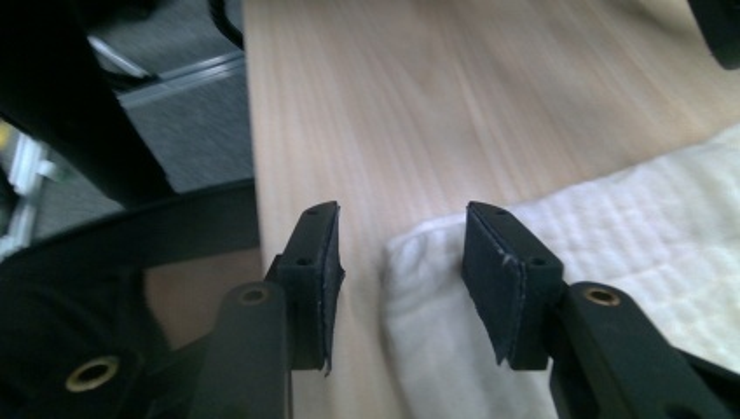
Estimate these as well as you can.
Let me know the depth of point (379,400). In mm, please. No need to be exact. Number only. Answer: 102
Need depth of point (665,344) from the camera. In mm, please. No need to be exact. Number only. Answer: 55
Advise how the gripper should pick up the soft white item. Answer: Pinch a corner or edge of the fabric between the fingers and lift it slowly so it doesn't slip.
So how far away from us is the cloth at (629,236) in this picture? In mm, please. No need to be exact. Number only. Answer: 112
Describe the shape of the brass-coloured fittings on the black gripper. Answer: They are round, like small rings.
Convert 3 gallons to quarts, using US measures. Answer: 3 US gallons is equal to 12 US quarts.
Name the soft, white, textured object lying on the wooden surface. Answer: A white cloth
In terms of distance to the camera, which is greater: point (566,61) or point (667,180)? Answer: point (566,61)
